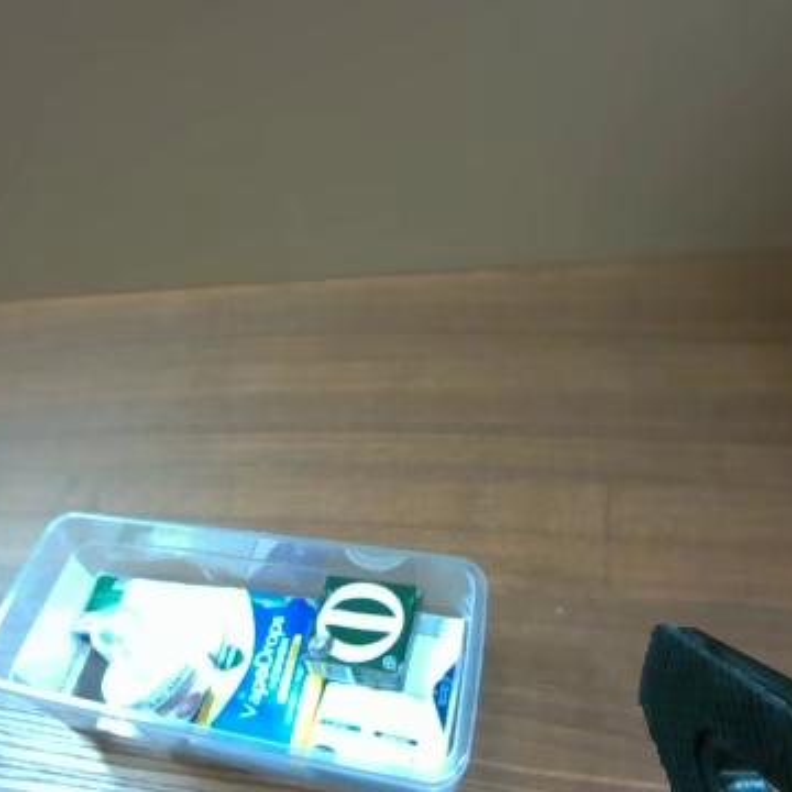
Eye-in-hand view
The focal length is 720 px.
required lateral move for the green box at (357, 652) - Right
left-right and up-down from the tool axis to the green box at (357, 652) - Right: 2.2 cm, down: 25.5 cm
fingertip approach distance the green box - 26.1 cm
